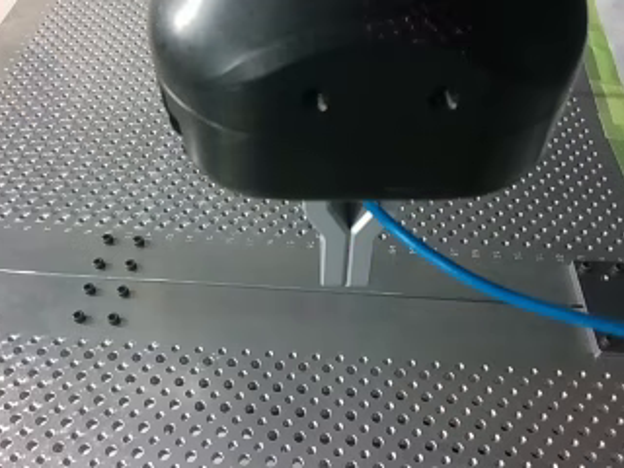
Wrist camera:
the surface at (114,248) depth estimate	56.6 cm
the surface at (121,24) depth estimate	83.4 cm
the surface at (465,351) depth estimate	50.3 cm
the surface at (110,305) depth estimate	52.3 cm
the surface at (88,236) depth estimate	57.5 cm
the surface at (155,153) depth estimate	65.9 cm
